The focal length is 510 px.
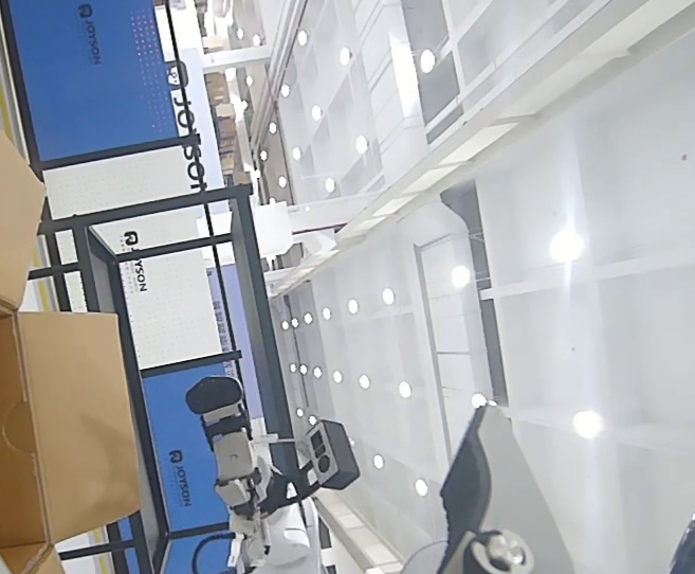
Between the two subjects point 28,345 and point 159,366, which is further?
point 159,366

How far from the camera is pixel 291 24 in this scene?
6314 millimetres

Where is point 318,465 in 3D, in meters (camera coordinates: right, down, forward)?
(-0.025, 0.182, 0.510)

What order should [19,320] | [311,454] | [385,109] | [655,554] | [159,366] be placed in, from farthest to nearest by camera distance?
[385,109] → [655,554] → [159,366] → [311,454] → [19,320]

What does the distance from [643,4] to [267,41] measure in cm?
378.8

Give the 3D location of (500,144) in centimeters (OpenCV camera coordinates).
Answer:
(138.0, -128.5, 540.6)

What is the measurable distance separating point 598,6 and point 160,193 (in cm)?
355.3

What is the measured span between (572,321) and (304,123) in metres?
3.990

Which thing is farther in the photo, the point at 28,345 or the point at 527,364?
the point at 527,364

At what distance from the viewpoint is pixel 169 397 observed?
307.6 centimetres

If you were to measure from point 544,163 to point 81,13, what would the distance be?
154.36 inches

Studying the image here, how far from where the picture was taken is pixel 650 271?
14.822ft

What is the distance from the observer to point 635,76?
467.8 centimetres

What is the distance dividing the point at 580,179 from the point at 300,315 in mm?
3631

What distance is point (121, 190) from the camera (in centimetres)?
334.1

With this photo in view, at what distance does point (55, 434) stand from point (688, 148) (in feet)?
16.100

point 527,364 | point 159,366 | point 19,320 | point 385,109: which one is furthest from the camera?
point 385,109

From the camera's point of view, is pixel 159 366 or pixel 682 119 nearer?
pixel 159 366

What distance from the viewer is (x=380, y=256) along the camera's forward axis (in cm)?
677.7

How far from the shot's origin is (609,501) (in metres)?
4.562

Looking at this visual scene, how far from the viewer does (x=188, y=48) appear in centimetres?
370.7

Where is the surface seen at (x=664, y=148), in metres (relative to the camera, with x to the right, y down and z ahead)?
(2.321, -0.994, 4.489)

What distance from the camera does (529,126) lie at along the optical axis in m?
5.197
